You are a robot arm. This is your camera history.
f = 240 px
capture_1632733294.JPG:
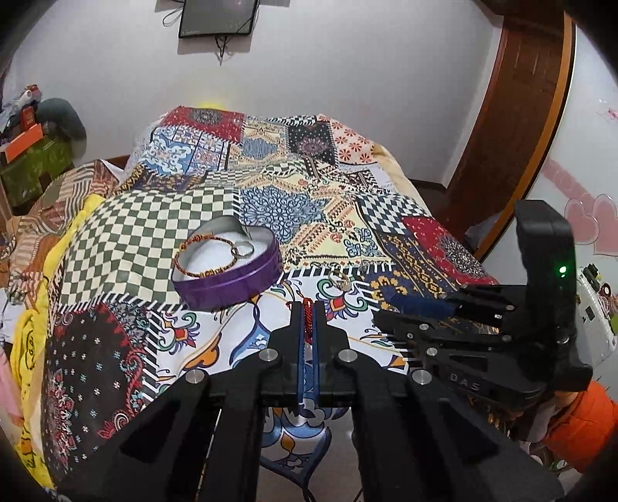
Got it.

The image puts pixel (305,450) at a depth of 9.5 cm.
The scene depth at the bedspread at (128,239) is 22.1 cm.
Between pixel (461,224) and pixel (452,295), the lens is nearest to pixel (452,295).
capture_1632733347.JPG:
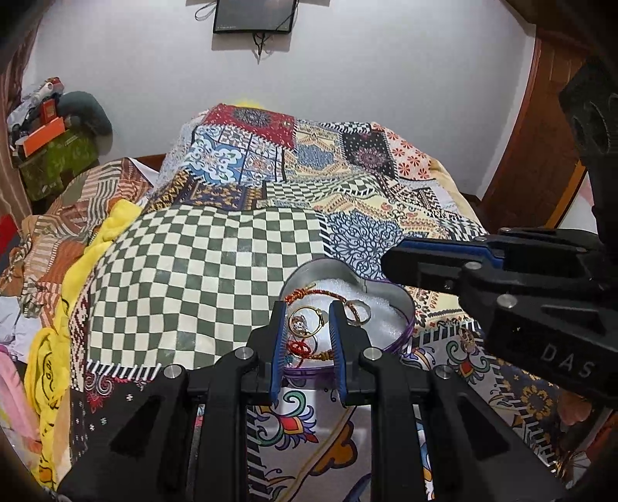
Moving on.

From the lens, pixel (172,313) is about 15.5 cm away.
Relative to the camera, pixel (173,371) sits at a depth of 6.3 cm.
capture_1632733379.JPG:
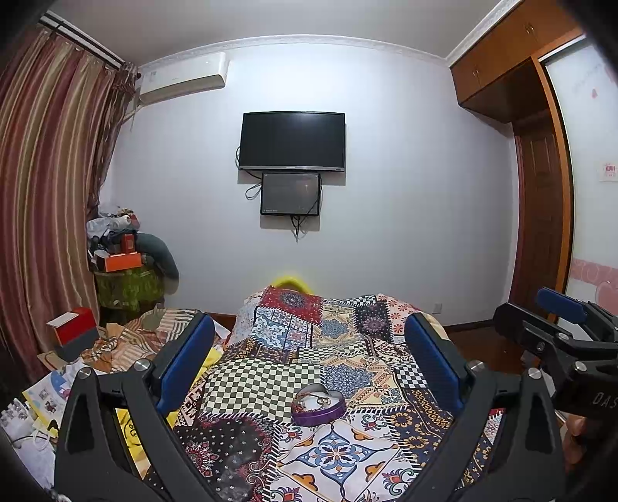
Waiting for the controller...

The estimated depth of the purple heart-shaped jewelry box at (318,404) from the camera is 37.4 cm.
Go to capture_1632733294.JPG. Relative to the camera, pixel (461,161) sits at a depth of 173.2 cm.
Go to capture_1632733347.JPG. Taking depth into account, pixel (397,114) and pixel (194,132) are 134.3 cm apart.
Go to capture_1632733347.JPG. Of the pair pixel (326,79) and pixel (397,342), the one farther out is pixel (326,79).
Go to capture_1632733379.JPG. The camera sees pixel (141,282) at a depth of 134.5 cm.
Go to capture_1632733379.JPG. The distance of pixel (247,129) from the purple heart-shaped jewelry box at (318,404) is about 165.2 cm.
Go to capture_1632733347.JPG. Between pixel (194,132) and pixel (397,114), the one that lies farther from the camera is pixel (397,114).
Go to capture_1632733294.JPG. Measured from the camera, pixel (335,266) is 23.3 cm away.
